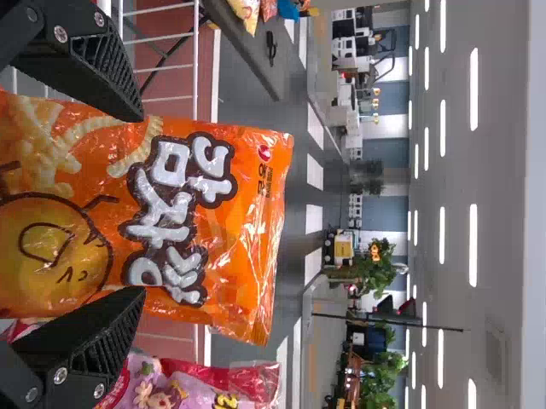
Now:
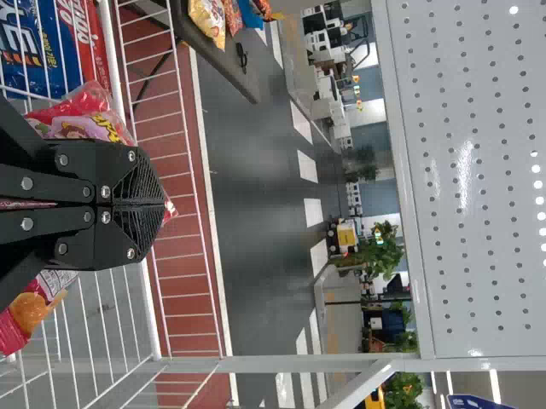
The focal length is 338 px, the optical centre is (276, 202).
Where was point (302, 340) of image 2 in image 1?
[283, 348]
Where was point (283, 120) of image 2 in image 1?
[298, 122]
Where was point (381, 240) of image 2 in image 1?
[377, 257]
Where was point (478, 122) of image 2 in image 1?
out of view
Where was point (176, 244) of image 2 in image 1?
hidden
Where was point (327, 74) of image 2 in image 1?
[348, 82]
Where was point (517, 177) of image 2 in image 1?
out of view
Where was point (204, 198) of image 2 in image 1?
hidden
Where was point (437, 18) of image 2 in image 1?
out of view
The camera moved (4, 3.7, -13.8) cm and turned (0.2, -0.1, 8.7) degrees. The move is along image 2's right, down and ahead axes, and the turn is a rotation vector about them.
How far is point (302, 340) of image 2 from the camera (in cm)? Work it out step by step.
In image 1: (283, 348)
Lens distortion: small
With the camera's turn undone = (283, 348) rotated by (-0.2, 0.1, -8.7) degrees = (306, 347)
Parallax in y = 347 - 340 = 7 px, too small to triangulate
Estimated depth ≈ 450.6 cm
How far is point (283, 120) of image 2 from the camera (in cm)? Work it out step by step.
In image 1: (298, 122)
Lens distortion: small
With the camera's turn undone = (298, 122) rotated by (-0.2, 0.1, -8.7) degrees = (286, 121)
Parallax in x = 286 - 283 = 3 px, too small to triangulate
Estimated depth ≈ 510.4 cm
